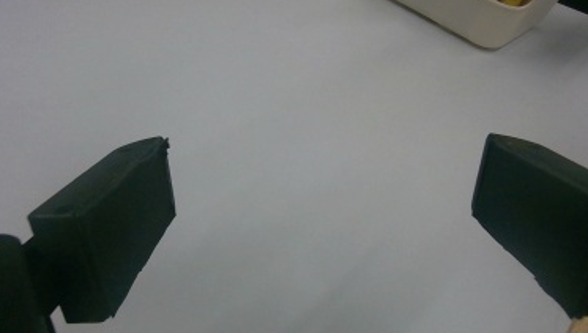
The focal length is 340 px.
### Compute the depth of the point at <84, 299> in camera coordinates.
A) 1.2 inches
B) 2.5 inches
B

### Compute the depth of the point at <301, 142> in camera coordinates.
A) 9.8 inches
B) 5.3 inches
A

### Compute the depth of the point at <218, 283> in camera coordinates.
A) 61.5 inches
B) 29.7 inches
C) 14.3 inches
D) 6.9 inches
D

### Compute the depth of the point at <101, 175> in camera coordinates.
A) 2.9 inches
B) 4.8 inches
C) 1.7 inches
D) 1.0 inches
A

### Compute the depth of the point at <369, 57> in camera coordinates.
A) 32.6 inches
B) 13.2 inches
C) 20.7 inches
D) 8.4 inches
B

### Compute the depth of the point at <464, 302> in camera coordinates.
A) 26.1 inches
B) 49.5 inches
C) 7.2 inches
D) 13.7 inches
C

### how about the point at <546, 74>, is it farther than 11 inches from the camera
A) No
B) Yes
B

